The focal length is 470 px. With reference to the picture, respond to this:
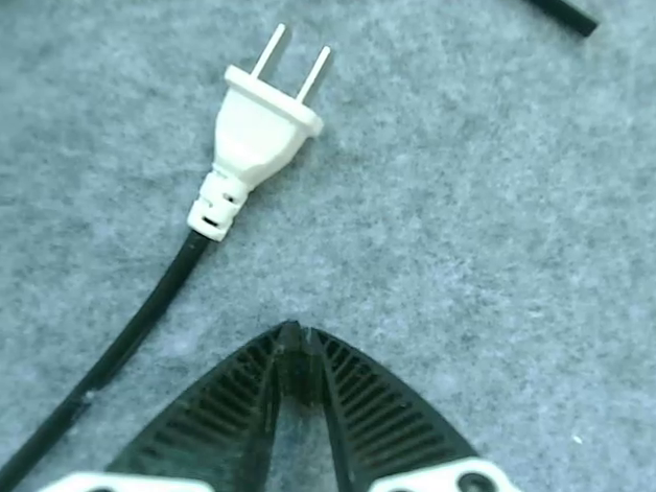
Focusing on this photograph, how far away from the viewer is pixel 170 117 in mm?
121

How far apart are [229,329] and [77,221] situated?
0.046 m

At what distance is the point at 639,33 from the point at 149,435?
0.151 meters

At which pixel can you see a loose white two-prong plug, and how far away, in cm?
[261,124], 11.0 cm

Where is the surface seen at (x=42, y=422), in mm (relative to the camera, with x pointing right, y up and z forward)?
(-71, -44, 119)

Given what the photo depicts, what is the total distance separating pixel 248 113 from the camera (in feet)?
0.363

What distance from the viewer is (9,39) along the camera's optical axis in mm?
121

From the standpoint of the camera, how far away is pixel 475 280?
12.1 centimetres

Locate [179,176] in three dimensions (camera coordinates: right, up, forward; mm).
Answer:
(-38, 18, 121)

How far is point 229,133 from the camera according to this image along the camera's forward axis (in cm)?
11.1

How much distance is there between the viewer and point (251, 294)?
12.1 centimetres

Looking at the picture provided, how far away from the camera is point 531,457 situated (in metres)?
0.119

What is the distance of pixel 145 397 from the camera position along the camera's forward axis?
119 millimetres

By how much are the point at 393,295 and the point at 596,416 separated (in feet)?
0.200

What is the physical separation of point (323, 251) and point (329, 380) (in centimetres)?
3.5
